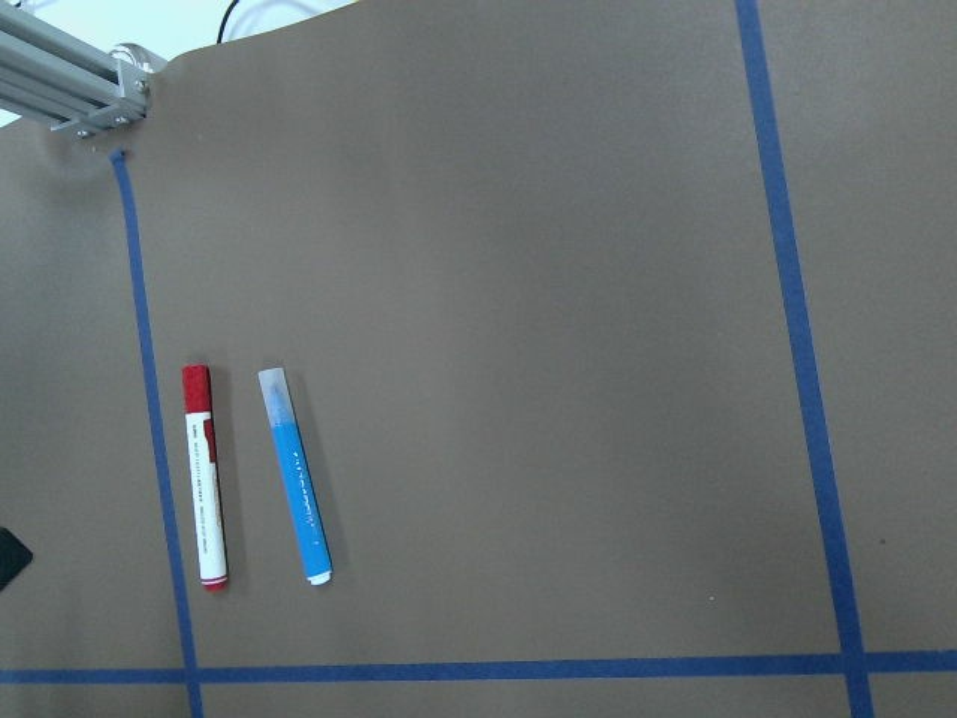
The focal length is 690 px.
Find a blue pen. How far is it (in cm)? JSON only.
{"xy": [293, 467], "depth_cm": 41.9}
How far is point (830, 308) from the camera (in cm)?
33.6
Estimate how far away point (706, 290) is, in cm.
35.5
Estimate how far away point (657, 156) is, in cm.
36.2
